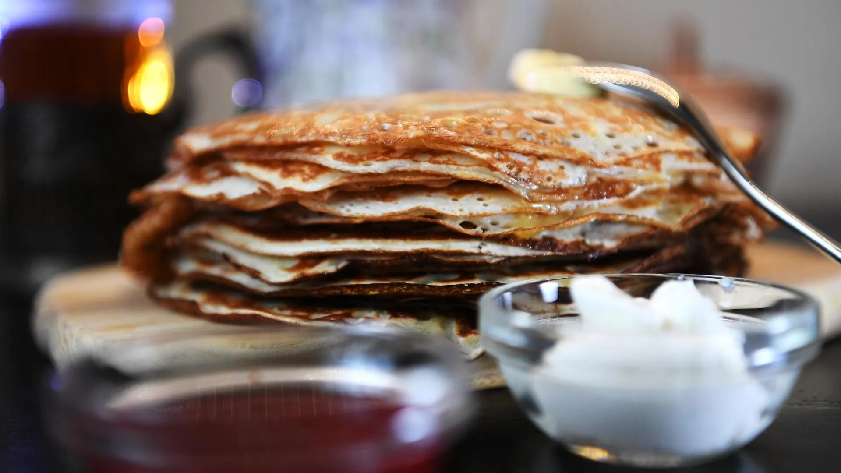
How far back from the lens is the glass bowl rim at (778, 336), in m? 0.307 m
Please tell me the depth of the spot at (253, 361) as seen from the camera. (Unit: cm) 32.0 cm
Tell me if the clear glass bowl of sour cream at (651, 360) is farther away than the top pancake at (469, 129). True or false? false
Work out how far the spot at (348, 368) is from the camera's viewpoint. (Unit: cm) 31.7 cm
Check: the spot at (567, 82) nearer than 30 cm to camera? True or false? false
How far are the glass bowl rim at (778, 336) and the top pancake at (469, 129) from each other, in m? 0.113 m
